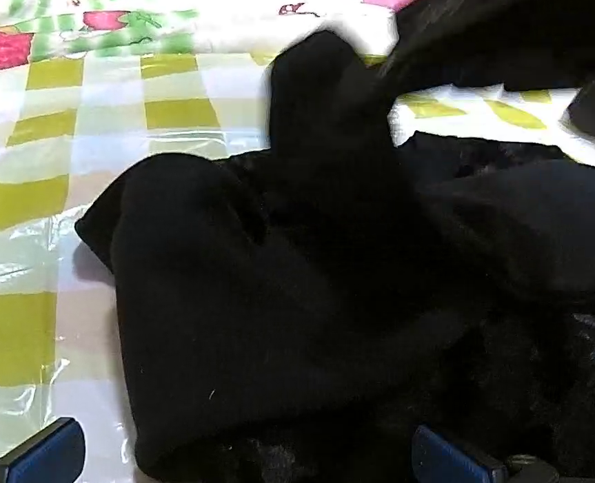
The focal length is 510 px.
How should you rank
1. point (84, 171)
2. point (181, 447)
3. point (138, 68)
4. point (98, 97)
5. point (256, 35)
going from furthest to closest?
point (256, 35) → point (138, 68) → point (98, 97) → point (84, 171) → point (181, 447)

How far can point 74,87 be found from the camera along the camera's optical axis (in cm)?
42.0

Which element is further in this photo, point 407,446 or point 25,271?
point 25,271

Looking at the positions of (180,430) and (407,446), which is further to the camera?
(407,446)

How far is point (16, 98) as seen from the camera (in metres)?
0.401

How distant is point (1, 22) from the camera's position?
0.692m

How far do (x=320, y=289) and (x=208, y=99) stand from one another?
264mm

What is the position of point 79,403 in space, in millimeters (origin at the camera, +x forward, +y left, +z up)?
(180, 84, -62)

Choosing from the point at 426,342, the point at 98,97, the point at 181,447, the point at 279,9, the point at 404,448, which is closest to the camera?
the point at 181,447

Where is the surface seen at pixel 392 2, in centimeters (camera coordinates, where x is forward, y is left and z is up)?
(94.1, -19.6, 48.1)

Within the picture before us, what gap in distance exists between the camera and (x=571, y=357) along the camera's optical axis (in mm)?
226

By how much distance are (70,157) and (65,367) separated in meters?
0.187

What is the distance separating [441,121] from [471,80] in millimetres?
290

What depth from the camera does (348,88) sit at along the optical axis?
0.571 ft

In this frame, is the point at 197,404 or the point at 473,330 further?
the point at 473,330

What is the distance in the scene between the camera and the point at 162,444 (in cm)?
15.8

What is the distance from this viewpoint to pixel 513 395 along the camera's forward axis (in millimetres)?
209

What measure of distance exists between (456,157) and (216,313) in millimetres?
259

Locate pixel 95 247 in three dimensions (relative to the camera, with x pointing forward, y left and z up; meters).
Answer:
(0.241, 0.099, -0.002)

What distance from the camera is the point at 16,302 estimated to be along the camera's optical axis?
8.49 inches

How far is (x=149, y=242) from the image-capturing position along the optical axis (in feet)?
0.686

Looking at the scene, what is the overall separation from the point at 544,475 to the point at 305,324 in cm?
13.2

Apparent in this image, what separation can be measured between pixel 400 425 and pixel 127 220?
143mm
